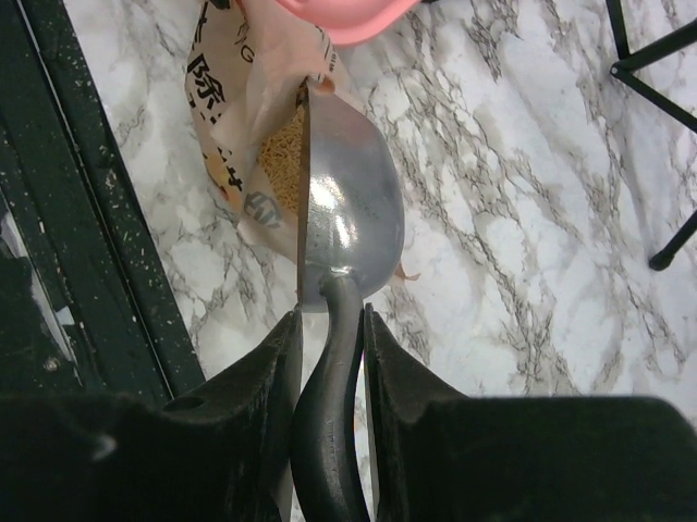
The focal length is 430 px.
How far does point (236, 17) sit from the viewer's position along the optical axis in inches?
7.09

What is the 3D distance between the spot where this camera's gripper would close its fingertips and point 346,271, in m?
0.02

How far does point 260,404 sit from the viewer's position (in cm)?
7.8

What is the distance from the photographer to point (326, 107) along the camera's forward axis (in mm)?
169

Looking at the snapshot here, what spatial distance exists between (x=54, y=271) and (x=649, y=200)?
0.63m

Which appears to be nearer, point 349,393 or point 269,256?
point 349,393

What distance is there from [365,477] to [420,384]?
39.6cm

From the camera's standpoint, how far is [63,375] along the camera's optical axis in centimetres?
36.6

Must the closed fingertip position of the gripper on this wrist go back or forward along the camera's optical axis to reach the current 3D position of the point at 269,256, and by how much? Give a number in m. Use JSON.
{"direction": "forward", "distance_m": 0.255}

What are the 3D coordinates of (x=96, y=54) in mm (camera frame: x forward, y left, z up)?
(366, 221, 181)

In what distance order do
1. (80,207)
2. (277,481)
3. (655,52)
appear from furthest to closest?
(655,52)
(80,207)
(277,481)

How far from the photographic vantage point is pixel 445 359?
0.45 meters

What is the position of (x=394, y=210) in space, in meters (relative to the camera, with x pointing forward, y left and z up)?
(0.164, -0.017, 0.020)

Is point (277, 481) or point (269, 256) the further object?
point (269, 256)

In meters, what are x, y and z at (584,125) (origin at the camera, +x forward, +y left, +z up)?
(0.476, -0.262, 0.155)

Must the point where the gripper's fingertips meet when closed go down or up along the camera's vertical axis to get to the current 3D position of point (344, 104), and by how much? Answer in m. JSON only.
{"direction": "up", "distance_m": 0.084}

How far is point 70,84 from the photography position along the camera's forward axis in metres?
0.37

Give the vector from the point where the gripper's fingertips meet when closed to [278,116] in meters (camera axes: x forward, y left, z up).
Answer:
(0.029, 0.025, 0.081)

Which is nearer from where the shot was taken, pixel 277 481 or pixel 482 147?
pixel 277 481

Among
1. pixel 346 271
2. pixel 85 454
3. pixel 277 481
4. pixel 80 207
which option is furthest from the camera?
pixel 80 207

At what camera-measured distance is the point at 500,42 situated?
0.45 metres

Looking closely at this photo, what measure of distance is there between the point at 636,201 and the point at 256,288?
0.44 meters

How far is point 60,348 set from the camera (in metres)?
0.36

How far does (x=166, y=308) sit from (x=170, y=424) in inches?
14.91

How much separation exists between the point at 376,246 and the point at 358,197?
19mm

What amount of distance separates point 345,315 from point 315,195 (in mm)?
44

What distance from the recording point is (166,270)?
386mm
